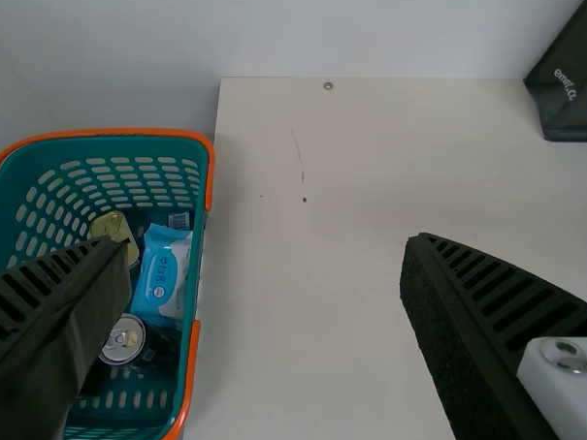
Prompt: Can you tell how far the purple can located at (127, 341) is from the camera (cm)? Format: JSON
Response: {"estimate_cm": 40.5}

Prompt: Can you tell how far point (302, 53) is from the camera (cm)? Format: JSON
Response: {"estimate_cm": 55.1}

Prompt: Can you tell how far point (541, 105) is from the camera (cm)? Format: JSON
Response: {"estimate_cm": 55.0}

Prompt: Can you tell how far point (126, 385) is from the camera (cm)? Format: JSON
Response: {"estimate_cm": 52.7}

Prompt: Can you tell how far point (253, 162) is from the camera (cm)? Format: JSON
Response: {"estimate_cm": 52.4}

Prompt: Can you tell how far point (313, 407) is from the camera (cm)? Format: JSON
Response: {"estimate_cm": 39.4}

